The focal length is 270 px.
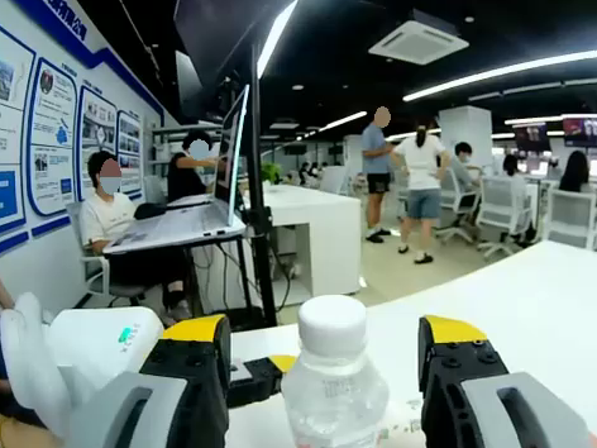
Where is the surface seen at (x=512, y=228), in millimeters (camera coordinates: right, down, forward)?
(2270, 104, 2186)

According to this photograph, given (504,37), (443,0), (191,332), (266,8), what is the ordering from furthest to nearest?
(504,37) > (443,0) > (266,8) > (191,332)

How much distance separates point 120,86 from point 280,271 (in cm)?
305.9

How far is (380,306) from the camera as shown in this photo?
43.6 centimetres

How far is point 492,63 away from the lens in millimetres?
2875

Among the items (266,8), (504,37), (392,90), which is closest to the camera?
(266,8)

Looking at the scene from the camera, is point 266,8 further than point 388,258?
No

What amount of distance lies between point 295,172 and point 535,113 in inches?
200.19

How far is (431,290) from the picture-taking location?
1.534ft

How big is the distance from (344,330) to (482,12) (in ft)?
12.167

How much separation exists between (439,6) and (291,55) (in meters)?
2.318

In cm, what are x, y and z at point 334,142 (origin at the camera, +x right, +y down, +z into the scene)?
(72.2, -164.6, 519.8)

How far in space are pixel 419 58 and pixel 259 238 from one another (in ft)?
12.224

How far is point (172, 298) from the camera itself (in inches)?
48.38

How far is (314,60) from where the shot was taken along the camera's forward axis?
12.040 ft

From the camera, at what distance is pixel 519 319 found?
0.987ft

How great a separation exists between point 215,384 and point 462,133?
5.377 m

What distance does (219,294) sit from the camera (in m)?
1.649

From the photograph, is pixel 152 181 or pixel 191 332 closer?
pixel 191 332

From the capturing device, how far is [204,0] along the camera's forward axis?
48.8 centimetres

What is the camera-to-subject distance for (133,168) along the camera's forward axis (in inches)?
124.89

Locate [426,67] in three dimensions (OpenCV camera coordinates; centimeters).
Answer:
(212.3, -259.9, 354.3)

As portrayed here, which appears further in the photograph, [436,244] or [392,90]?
[392,90]
